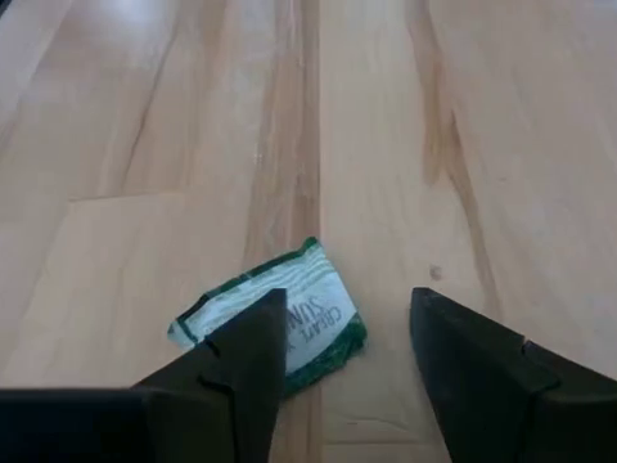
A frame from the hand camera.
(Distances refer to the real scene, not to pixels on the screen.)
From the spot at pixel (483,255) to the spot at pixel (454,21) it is 9 cm.
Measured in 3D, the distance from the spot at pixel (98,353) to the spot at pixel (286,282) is 5 cm.
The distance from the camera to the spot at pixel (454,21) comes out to 15 cm.
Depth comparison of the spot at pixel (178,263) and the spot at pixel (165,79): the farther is the spot at pixel (165,79).
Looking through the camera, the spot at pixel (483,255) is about 10 cm away.
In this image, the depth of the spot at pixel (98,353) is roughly 11 cm.
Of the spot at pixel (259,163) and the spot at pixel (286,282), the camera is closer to the spot at pixel (286,282).
